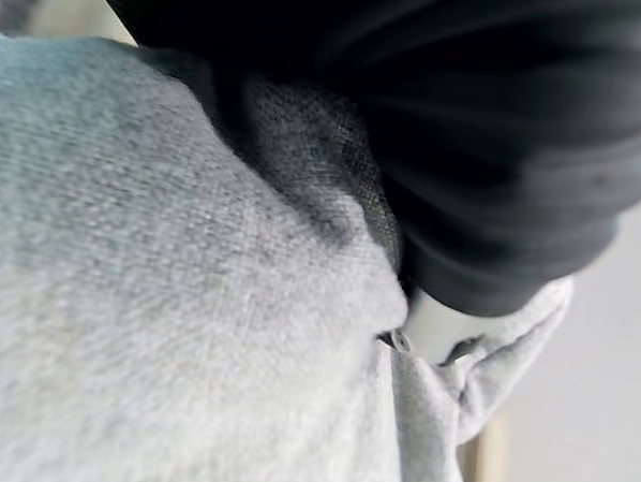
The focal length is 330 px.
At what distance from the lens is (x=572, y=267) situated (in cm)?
7.6

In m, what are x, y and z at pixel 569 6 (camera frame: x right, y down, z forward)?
(0.033, -0.031, 0.046)

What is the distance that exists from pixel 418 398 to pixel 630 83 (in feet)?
0.28

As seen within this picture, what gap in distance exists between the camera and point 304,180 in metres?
0.06

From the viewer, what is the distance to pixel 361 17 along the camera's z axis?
6.2 cm

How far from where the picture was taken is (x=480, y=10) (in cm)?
5.1

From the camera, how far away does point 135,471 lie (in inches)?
2.46

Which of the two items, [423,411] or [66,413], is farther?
[423,411]

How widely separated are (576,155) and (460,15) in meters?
0.03

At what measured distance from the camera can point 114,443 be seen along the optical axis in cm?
6.0

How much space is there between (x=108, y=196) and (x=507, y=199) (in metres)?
0.07

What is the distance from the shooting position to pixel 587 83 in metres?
0.05

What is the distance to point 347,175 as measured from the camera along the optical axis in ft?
0.21

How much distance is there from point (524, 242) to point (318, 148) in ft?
0.16

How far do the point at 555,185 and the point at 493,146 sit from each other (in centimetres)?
1.4

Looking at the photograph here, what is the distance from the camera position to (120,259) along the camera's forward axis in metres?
0.06

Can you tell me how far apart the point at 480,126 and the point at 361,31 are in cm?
2.8

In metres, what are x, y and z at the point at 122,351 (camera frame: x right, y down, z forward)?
(-0.035, 0.020, 0.061)

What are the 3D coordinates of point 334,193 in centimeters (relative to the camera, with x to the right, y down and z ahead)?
(0.3, -0.9, 6.3)

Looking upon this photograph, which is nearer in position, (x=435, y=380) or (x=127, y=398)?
(x=127, y=398)

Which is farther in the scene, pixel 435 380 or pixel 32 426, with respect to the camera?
pixel 435 380
